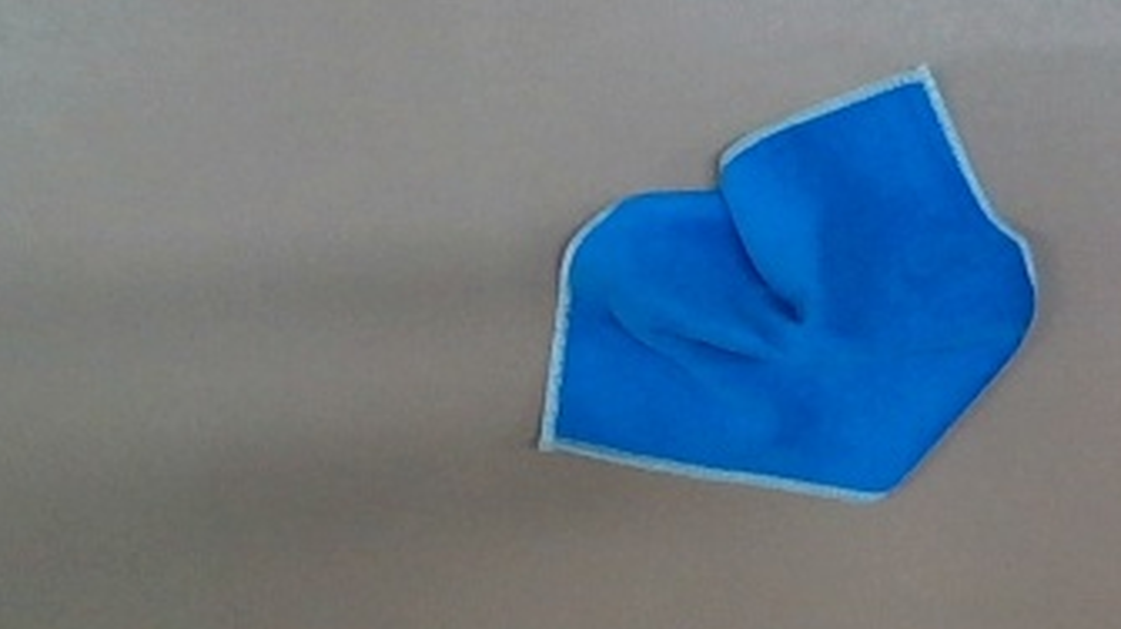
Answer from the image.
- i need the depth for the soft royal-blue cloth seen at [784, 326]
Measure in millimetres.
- 578 millimetres.
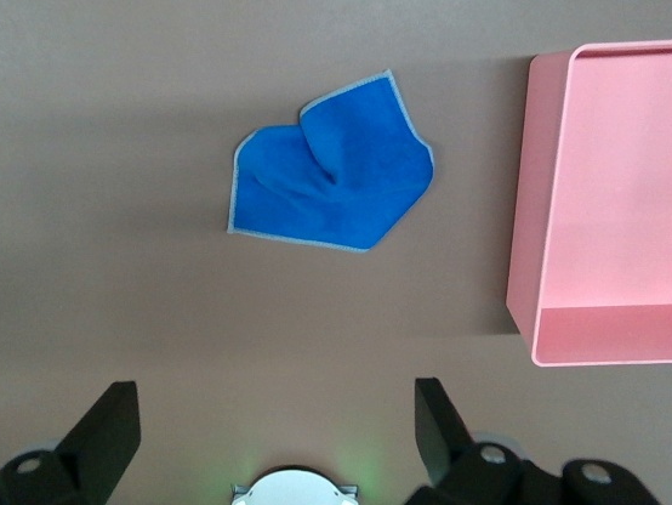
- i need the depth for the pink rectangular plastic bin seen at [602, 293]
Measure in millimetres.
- 572 millimetres.
